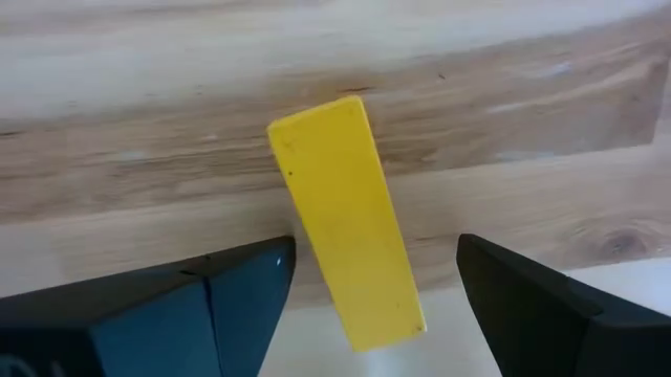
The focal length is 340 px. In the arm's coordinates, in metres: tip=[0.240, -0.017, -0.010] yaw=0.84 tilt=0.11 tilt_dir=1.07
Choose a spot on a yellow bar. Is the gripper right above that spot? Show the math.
Yellow bar: at (346, 219)
Spot straight below the gripper: (370, 251)
Gap right in the image ≈ -0.010 m
Gap up in the image ≈ 0.017 m
Image right, in the arm's axes = (cos(yaw), sin(yaw)) = (cos(0.84), sin(0.84)) = (0.667, 0.745)
Image up, in the arm's axes = (-sin(yaw), cos(yaw)) = (-0.745, 0.667)
Move = gap right × image right + gap up × image up = -0.010 × (0.667, 0.745) + 0.017 × (-0.745, 0.667) = (-0.019, 0.004) m
New position = tip + move = (0.240, -0.017) + (-0.019, 0.004) = (0.221, -0.013) m
Length of the move = √((-0.019)² + 0.004²) = 0.019 m
Lined up (within 0.02 m)? 0.019 < 0.02, so yes
